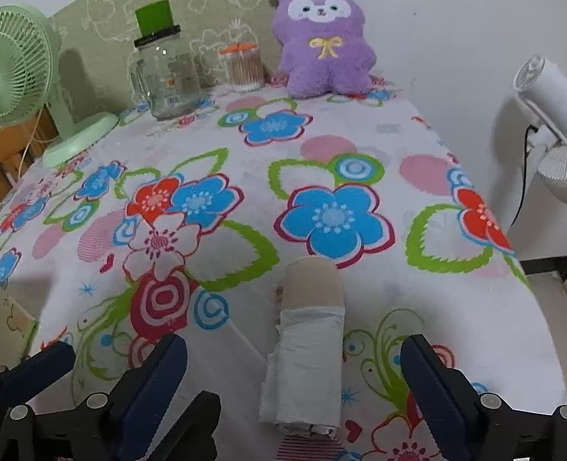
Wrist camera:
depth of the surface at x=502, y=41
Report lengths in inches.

15.7

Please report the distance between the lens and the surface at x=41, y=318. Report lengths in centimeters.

18.0

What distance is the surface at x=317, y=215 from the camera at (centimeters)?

21.4

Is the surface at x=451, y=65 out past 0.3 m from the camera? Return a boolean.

true

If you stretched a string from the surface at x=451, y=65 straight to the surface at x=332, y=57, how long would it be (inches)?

11.5

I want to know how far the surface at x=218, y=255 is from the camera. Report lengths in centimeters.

19.9

